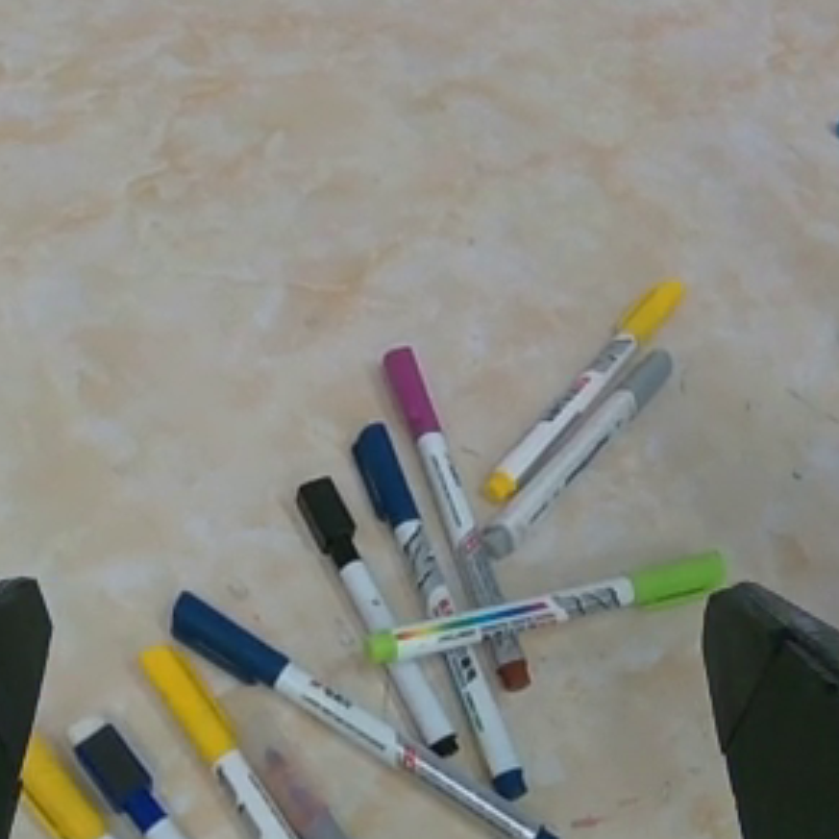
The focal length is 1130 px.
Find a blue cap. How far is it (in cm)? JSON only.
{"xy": [200, 627], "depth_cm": 35.8}
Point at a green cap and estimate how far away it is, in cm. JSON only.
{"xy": [650, 583], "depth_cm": 39.1}
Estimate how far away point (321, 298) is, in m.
0.456
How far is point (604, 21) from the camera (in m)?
0.592
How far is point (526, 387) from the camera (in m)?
0.447
